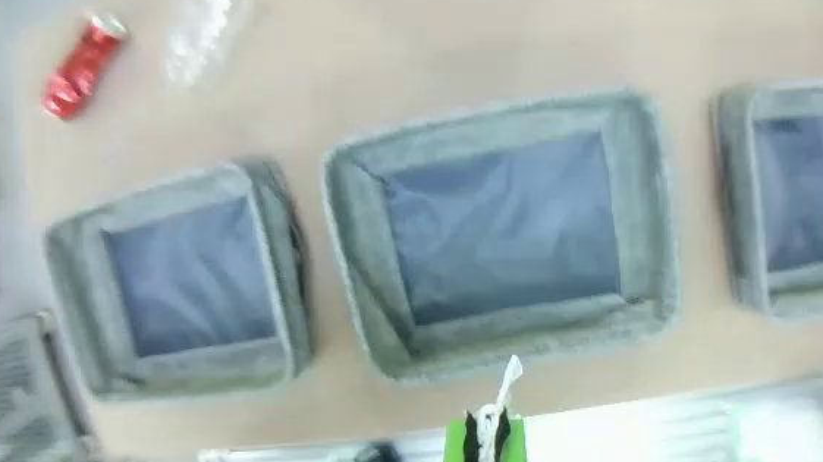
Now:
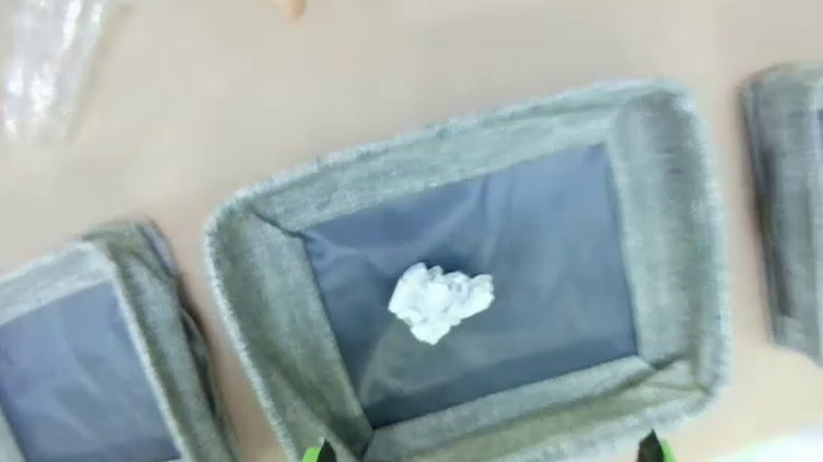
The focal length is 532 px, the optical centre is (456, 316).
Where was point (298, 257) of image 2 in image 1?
[378, 194]
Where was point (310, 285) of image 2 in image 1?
[384, 214]
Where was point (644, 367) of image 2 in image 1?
[621, 301]
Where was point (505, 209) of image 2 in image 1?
[526, 174]
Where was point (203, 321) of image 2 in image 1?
[304, 233]
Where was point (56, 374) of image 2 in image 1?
[177, 268]
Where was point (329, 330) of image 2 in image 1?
[393, 249]
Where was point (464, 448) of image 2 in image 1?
[481, 344]
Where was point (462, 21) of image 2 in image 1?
[506, 41]
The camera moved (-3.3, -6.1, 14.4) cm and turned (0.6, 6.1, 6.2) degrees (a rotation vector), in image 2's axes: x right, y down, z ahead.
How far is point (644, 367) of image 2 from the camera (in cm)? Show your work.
In image 1: (621, 301)
Lens distortion: too large to triangulate
Depth ≈ 37.8 cm
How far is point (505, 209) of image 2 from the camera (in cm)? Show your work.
In image 1: (526, 174)
Lens distortion: small
With the camera's turn undone = (526, 174) rotated by (-0.6, -6.1, -6.2) degrees = (454, 177)
Parallax in x = 454 - 505 = -51 px
Pixels from centre = 454 - 456 = -2 px
Depth = (focal length * move right - pixels from centre * move ahead) / parallax = (532 * (-3.3) - (-2) * 14.4) / (-51) = (-1755.6 - (-28.8)) / (-51) = -1726.8 / (-51) = 33.9 cm
